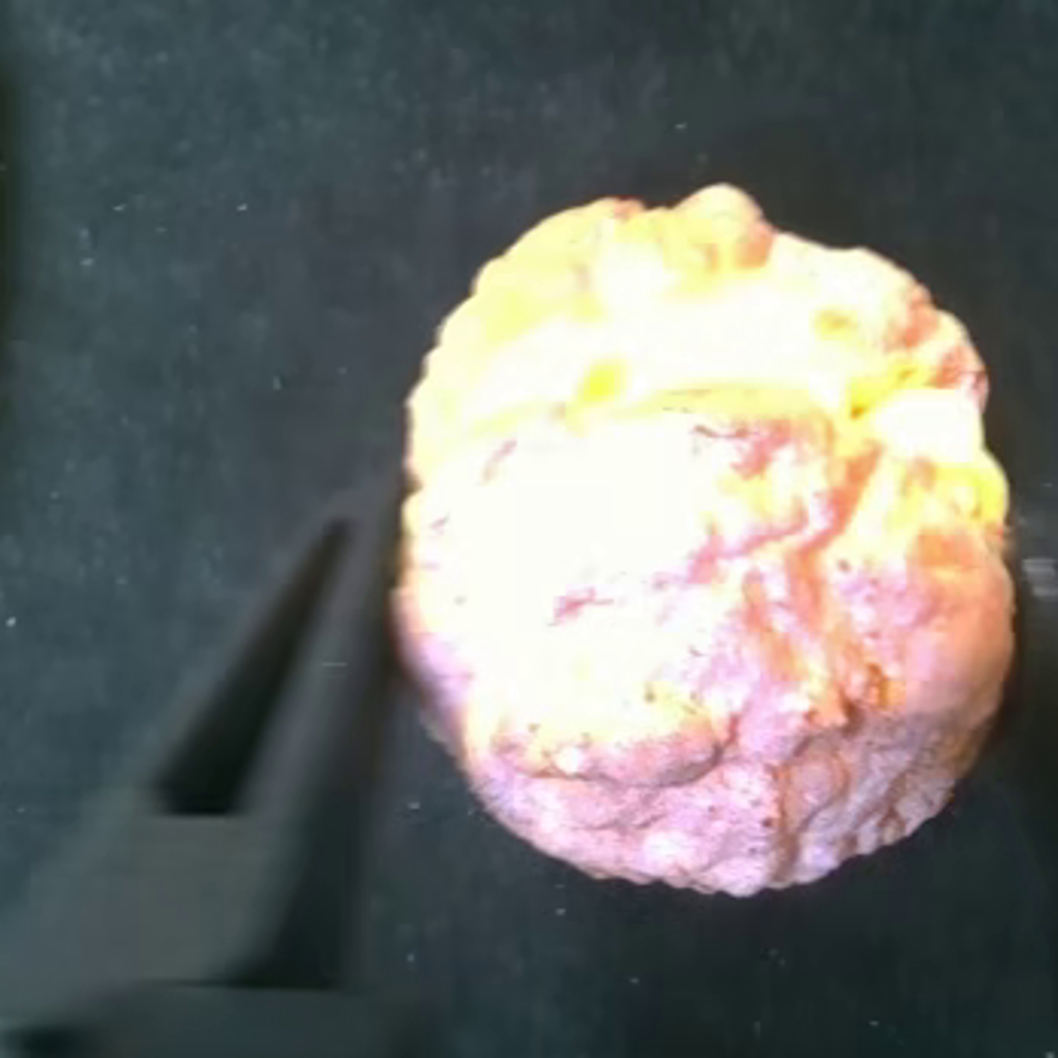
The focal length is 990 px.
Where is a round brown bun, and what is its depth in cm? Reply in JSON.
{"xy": [706, 591], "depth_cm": 8.9}
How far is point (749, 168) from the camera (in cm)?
12.6
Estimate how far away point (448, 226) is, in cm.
13.3
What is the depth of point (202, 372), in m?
0.14
